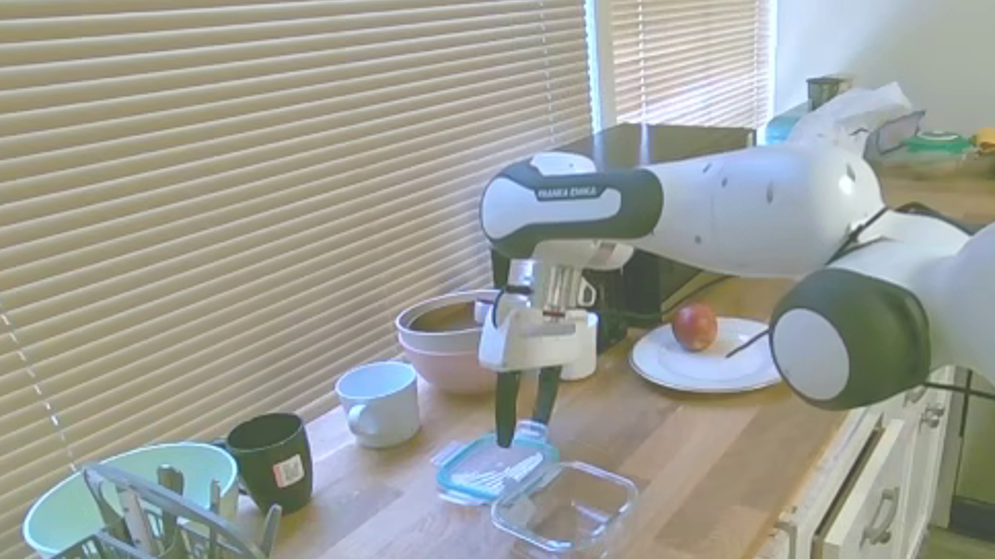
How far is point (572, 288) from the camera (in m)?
0.965
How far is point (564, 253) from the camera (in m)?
0.855
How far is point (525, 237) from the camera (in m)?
0.807
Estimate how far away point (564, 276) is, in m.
0.952
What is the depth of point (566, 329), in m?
1.032
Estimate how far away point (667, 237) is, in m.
0.706
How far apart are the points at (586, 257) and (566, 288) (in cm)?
9.1
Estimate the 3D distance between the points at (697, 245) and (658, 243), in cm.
3.7
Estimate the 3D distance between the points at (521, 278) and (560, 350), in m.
0.116
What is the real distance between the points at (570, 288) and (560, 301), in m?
0.020
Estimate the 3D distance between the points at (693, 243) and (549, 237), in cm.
15.6
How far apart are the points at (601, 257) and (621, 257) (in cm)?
2.6
